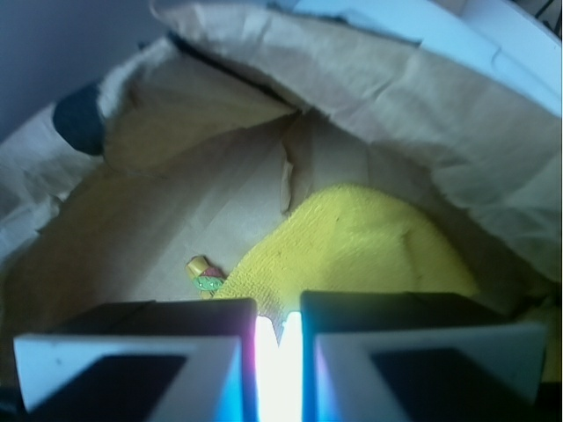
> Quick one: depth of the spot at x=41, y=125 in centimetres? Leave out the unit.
7
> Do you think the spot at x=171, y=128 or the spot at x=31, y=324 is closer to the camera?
spot at x=171, y=128
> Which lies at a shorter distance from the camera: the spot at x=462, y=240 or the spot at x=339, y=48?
spot at x=339, y=48
